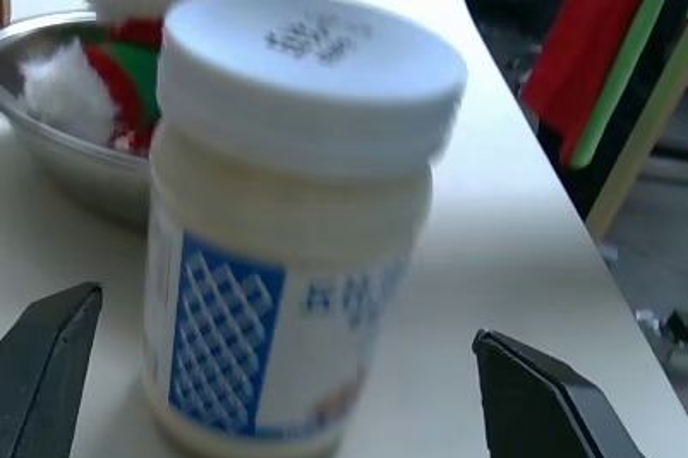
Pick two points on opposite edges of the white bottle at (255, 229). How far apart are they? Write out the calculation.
Actual size ≈ 5.8 cm
Edge pixels: (151, 215), (409, 250)
Size in the image = √((409 - 151)² + (250 - 215)²) = 260 px
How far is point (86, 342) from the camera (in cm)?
10.6
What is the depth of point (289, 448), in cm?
17.5
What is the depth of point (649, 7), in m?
0.92
